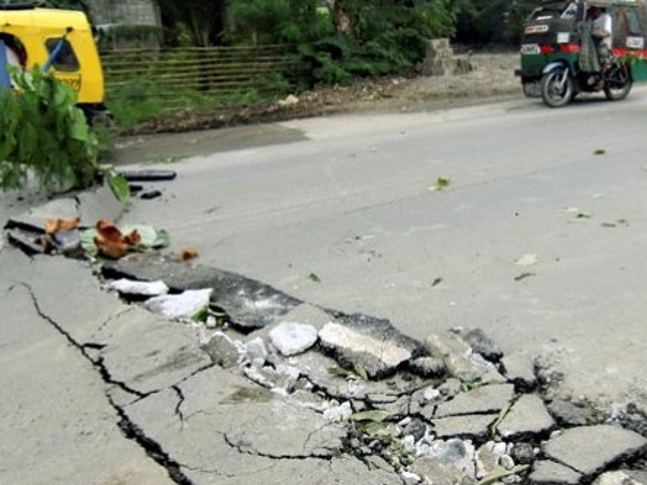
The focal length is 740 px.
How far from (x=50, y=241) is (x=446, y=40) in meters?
13.3

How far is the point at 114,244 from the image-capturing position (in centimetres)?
550

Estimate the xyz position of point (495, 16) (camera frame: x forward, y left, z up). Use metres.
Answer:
(23.88, -5.63, 7.35)

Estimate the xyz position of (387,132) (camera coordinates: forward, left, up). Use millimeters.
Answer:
(11164, -978, 1665)

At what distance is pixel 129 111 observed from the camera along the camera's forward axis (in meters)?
13.3

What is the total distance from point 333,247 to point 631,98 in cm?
1026

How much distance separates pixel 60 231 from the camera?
578 cm

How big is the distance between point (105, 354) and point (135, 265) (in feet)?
4.62

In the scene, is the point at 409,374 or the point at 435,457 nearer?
the point at 435,457

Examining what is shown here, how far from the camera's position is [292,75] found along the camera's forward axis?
16.1m

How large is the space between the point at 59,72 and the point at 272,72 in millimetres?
6535

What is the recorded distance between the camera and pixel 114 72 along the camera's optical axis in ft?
46.4

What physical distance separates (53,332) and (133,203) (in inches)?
125

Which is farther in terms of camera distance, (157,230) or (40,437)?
(157,230)

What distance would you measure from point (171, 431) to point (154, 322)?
116 cm

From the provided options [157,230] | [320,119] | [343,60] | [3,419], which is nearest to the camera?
[3,419]

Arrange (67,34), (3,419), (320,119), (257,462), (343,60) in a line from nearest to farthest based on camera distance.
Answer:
(257,462) < (3,419) < (67,34) < (320,119) < (343,60)

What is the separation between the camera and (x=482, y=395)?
3238mm

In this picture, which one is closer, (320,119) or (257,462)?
(257,462)

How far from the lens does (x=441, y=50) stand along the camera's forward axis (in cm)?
1693

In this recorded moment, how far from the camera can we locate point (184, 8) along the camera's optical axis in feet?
57.2

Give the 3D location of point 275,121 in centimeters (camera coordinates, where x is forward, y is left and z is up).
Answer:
(1298, 82, 209)

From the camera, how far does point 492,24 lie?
24.1m
